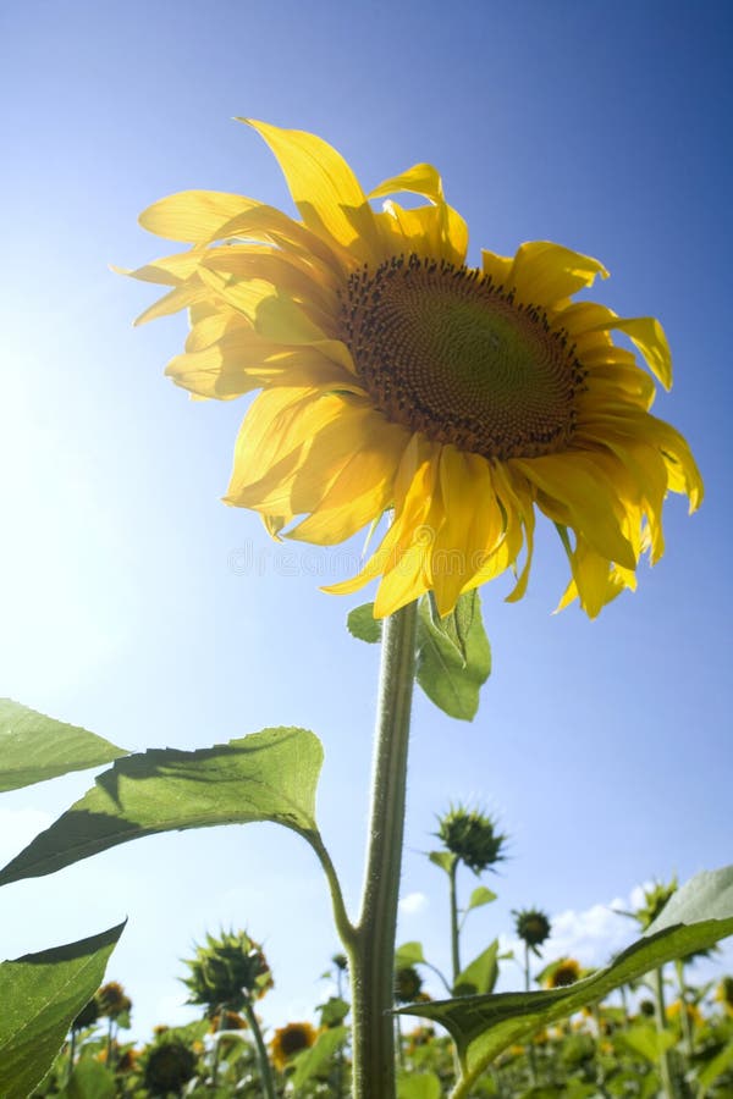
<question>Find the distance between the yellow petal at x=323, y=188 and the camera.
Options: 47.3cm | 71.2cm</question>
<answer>47.3cm</answer>
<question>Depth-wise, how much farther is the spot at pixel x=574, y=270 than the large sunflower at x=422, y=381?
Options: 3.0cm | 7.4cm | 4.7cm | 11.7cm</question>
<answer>7.4cm</answer>
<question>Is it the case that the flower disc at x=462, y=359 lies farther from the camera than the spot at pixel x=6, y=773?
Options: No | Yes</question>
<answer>Yes</answer>
